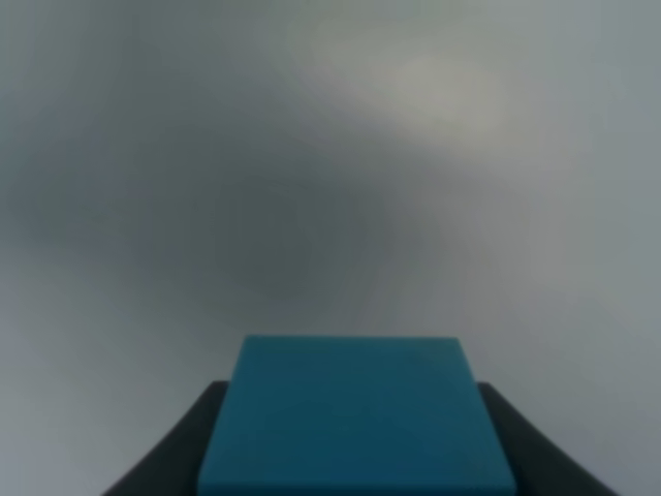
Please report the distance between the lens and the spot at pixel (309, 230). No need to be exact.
189 mm
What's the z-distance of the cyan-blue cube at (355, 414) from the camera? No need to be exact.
96 mm
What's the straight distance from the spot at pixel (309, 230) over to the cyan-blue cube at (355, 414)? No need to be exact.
99 mm
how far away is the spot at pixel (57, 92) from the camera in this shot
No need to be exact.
173 mm
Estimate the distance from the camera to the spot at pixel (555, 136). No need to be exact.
184 mm
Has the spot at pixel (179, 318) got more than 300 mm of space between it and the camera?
no
